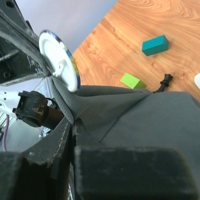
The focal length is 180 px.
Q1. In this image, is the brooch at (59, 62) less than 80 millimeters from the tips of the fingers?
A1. Yes

